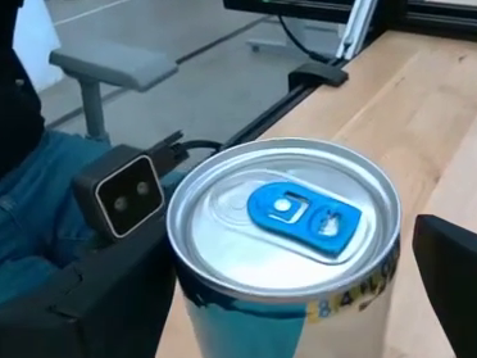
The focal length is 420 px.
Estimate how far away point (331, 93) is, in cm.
41.7
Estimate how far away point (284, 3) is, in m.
0.63
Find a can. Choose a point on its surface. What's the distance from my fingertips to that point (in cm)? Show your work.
Where the fingertips would meet: pixel (304, 230), depth ≈ 10.9 cm
Can: pixel (285, 208), depth ≈ 9.3 cm
Forward = object depth - fingertip depth = 9.3 - 10.9 = -1.6 cm
Right of the fingertips ≈ -0.6 cm
Down from the fingertips ≈ -0.8 cm
Total distance = sqrt(forward^2 + right^2 + down^2) = sqrt((-1.6)^2 + (-0.6)^2 + (-0.8)^2) = 1.9 cm
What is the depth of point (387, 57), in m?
0.47
